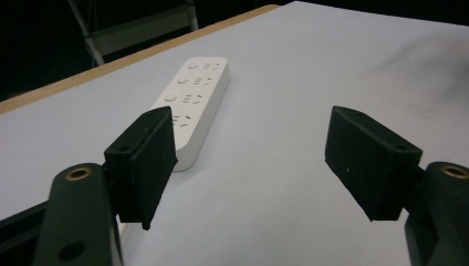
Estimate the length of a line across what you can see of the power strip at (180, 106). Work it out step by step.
Real size ≈ 7.7 cm
Opposite edges: (159, 97), (212, 121)
Size in the image = sqrt((212 - 159)^2 + (121 - 97)^2) = 58 px
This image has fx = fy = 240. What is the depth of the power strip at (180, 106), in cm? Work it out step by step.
Depth = focal length * real size / size in the image = 240 * 7.7 / 58 = 31.9 cm
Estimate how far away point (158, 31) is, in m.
1.867
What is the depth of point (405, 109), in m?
0.295
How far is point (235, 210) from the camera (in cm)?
21.2
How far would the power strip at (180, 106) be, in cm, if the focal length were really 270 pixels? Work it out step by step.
Depth = focal length * real size / size in the image = 270 * 7.7 / 58 = 35.8 cm
